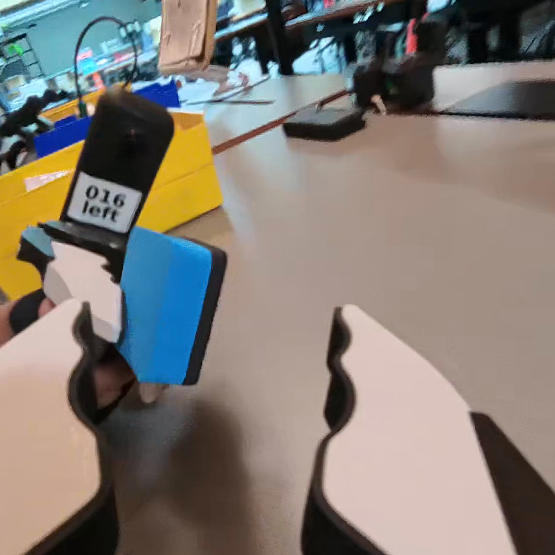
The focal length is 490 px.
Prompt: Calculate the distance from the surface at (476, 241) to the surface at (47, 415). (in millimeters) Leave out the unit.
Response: 335

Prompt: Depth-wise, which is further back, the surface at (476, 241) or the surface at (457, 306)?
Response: surface at (476, 241)

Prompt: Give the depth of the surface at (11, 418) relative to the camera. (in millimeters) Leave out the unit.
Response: 79

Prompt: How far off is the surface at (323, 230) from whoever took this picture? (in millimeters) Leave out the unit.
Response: 447

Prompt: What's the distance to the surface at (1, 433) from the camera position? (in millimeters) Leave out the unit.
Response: 75

